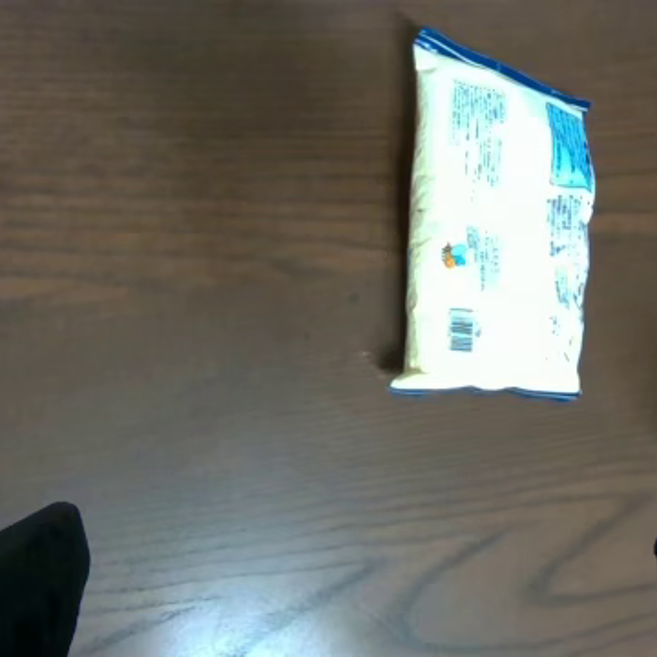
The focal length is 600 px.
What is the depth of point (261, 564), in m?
0.35
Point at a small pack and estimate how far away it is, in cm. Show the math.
Position in the image: (502, 172)
Endpoints: (487, 390), (507, 66)
Span in the image = √((507 − 487)² + (390 − 66)²) = 325 px
Actual span ≈ 20.1 cm
Depth = focal length × actual span / span in the image = 600 × 20.1 / 325 = 37.1 cm
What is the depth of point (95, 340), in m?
0.34
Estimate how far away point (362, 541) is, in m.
0.36
